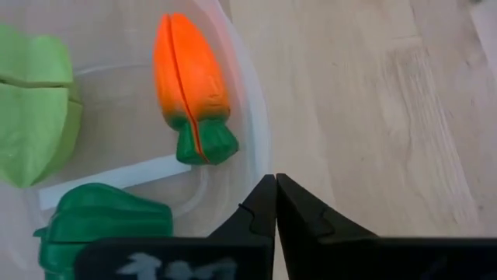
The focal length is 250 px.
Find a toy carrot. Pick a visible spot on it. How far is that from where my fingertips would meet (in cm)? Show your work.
Where the fingertips would meet: pixel (274, 184), depth ~ 10.9 cm
Toy carrot: pixel (191, 78), depth ~ 12.4 cm
Ahead = object depth - fingertip depth = 12.4 - 10.9 = 1.5 cm
Right of the fingertips ~ -3.9 cm
Down from the fingertips ~ -5.0 cm
Total distance = sqrt(ahead**2 + right**2 + down**2) = sqrt(1.5**2 + (-3.9)**2 + (-5.0)**2) = 6.5 cm
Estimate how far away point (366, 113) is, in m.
0.173
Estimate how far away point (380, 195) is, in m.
0.162
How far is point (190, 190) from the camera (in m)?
0.153
